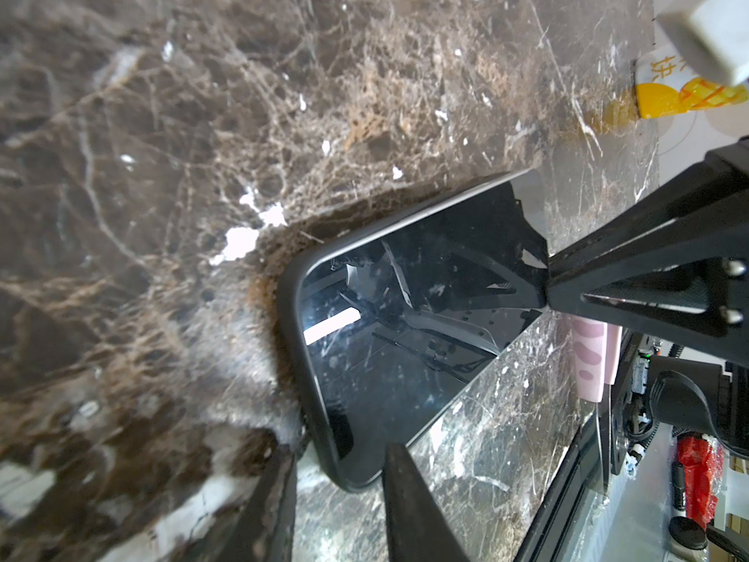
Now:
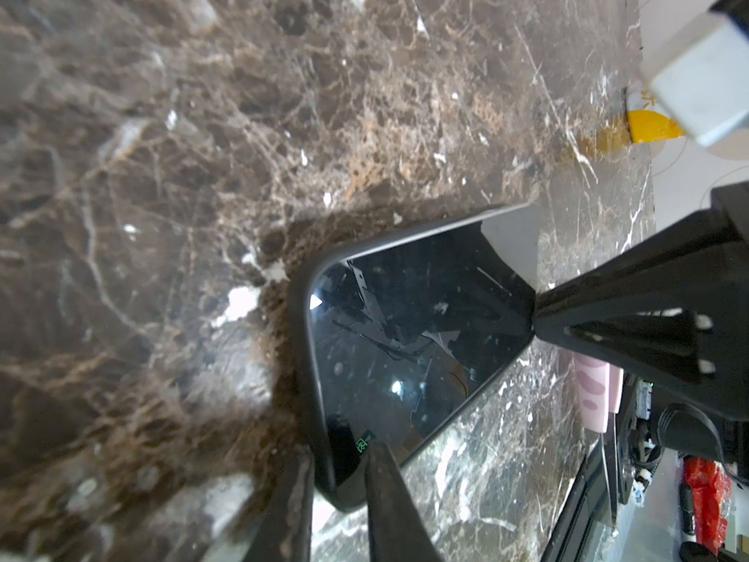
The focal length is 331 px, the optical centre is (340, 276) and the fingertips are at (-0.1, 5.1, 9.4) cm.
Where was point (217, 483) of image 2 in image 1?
[216, 417]
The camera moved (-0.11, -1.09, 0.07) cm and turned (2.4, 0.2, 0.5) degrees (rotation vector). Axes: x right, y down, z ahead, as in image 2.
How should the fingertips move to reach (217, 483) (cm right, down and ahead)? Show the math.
Match in image 1: (216, 417)
Lens distortion: small
Without the rotation = (216, 417) rotated by (-2.4, -0.2, -0.5) degrees = (214, 435)
Disparity in y = 435 − 483 = -48 px
Pixels from centre = 435 − 276 = 159 px
Depth = (focal length × move down − pixels from centre × move ahead) / disparity = (331 × (-1.09) − 159 × 0.07) / (-48) = (-360.79 − 11.13) / (-48) = -371.92 / (-48) = 7.7 cm
Right of the camera ≈ -2.9 cm
Down from the camera ≈ 4.5 cm
Offset = (right, down, depth) − fingertips = (-2.9, 4.5, 7.7) − (-0.1, 5.1, 9.4) = (-2.8, -0.6, -1.7) cm
Would the fingertips close on that exact spot? maybe
